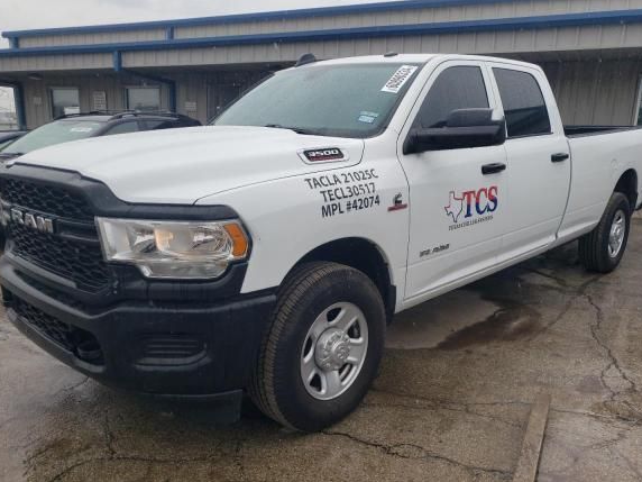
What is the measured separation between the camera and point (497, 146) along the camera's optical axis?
13.0ft

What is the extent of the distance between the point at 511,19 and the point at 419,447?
8.85 meters

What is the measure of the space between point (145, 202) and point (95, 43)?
20078 millimetres

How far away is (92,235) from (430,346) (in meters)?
2.57

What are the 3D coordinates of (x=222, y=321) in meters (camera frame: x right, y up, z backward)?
(-0.40, -0.33, -2.36)

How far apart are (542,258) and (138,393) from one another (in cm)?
550

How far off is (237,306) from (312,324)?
45 centimetres

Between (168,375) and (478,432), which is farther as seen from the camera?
(478,432)

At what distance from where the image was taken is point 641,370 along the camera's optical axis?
378cm

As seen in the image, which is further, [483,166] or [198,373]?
[483,166]

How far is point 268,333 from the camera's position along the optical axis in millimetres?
2589

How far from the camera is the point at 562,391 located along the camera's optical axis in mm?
3456

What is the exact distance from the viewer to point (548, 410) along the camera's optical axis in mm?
3180

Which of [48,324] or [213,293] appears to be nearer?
[213,293]

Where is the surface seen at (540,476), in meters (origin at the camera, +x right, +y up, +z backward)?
(0.97, -1.04, -2.58)

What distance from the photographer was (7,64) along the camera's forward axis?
50.0ft

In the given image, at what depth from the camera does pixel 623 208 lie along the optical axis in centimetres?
608

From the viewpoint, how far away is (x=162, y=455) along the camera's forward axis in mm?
2778

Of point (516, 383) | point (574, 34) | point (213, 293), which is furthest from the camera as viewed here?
point (574, 34)

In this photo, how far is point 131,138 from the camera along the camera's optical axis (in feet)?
10.3

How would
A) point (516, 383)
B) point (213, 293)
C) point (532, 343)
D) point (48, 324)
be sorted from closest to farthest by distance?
point (213, 293), point (48, 324), point (516, 383), point (532, 343)

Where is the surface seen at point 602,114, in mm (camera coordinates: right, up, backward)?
(5267, 2375, -11118)

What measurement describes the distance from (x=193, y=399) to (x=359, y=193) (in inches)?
49.0
